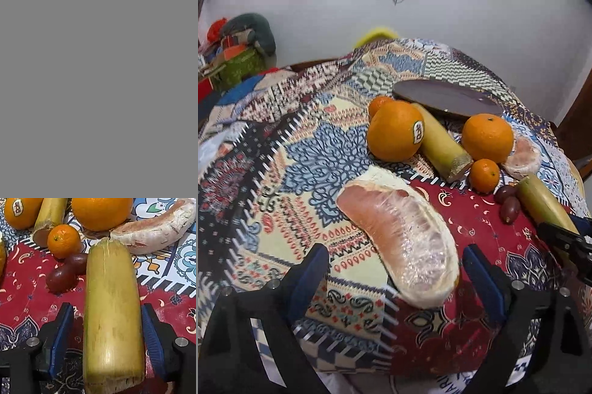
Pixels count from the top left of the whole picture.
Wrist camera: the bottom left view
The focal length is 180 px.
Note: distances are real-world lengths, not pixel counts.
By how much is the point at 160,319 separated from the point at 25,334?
0.106 metres

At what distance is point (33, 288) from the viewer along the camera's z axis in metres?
0.161

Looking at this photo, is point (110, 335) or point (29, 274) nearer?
point (110, 335)

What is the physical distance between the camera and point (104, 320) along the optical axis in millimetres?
100

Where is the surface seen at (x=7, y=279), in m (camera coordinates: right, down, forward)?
(-0.098, -0.014, 0.176)

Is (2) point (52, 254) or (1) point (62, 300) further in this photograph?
(2) point (52, 254)

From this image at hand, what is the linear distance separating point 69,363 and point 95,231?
0.424 ft

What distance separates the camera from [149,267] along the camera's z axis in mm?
145

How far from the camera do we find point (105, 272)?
117 millimetres

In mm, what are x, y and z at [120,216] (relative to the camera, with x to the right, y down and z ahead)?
(22, -77, 160)

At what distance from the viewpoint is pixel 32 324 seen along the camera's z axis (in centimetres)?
14.2

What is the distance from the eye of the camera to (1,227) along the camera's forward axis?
234 millimetres

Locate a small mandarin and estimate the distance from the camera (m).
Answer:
[63, 240], 0.158 m

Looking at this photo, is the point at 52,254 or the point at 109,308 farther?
the point at 52,254

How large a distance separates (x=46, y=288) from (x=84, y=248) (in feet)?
0.187

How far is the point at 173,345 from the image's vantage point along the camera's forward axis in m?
0.076

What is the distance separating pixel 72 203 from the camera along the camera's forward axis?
0.551ft
